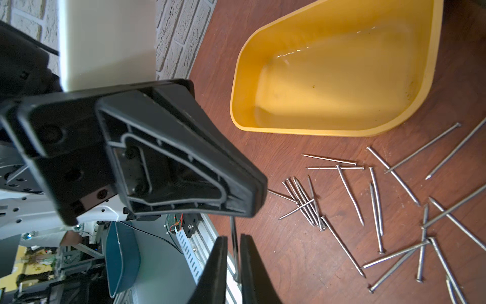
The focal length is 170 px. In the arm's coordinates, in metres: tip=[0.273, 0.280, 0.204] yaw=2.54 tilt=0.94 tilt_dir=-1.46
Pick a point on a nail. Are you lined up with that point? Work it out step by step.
Nail: at (434, 170)
Where the gripper would land if lowered straight down: (329, 210)
Error right in the picture ≈ 0.101 m
Error up in the picture ≈ 0.047 m
Picture right, in the arm's axes = (cos(yaw), sin(yaw)) = (cos(2.54), sin(2.54)) = (-0.824, 0.566)
Picture up, in the arm's axes = (-sin(yaw), cos(yaw)) = (-0.566, -0.824)
Move = error right · picture right + error up · picture up = 0.101 · (-0.824, 0.566) + 0.047 · (-0.566, -0.824) = (-0.110, 0.018) m
Target = tip + move = (0.273, 0.280) + (-0.110, 0.018) = (0.163, 0.298) m
Distance to move = √((-0.110)² + 0.018²) = 0.111 m
Lined up (within 0.02 m)? 0.111 ≥ 0.02, so no
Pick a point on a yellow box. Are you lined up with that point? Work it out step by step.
Yellow box: at (335, 71)
Where the gripper would land if lowered straight down: (329, 210)
Error right in the picture ≈ 0.027 m
Error up in the picture ≈ 0.183 m
Picture right, in the arm's axes = (cos(yaw), sin(yaw)) = (cos(2.54), sin(2.54)) = (-0.824, 0.566)
Picture up, in the arm's axes = (-sin(yaw), cos(yaw)) = (-0.566, -0.824)
Move = error right · picture right + error up · picture up = 0.027 · (-0.824, 0.566) + 0.183 · (-0.566, -0.824) = (-0.126, -0.136) m
Target = tip + move = (0.273, 0.280) + (-0.126, -0.136) = (0.147, 0.144) m
Distance to move = √((-0.126)² + (-0.136)²) = 0.185 m
Lined up (within 0.02 m)? 0.185 ≥ 0.02, so no
